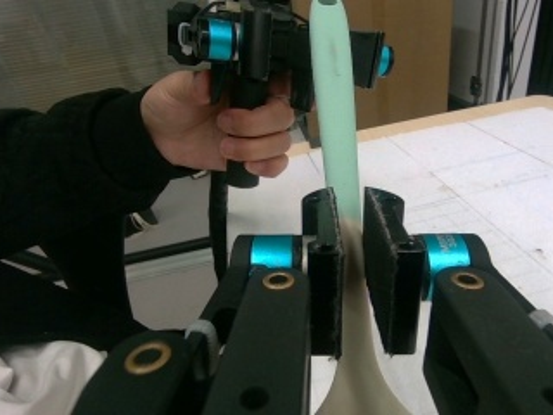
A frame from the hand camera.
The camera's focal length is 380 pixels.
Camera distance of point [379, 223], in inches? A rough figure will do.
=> 3 in.
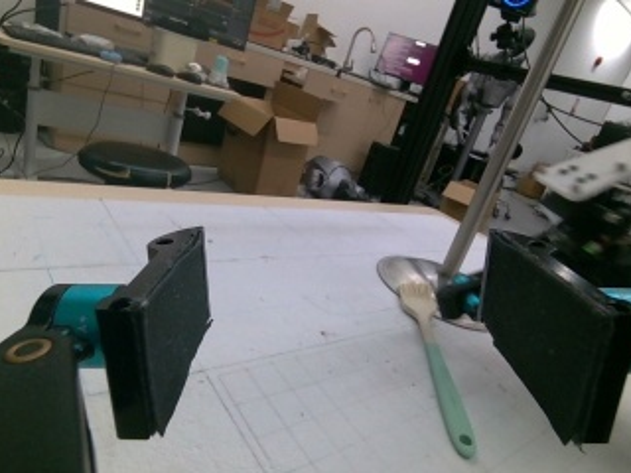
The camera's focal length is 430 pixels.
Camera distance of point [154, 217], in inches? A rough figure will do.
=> 17 in.
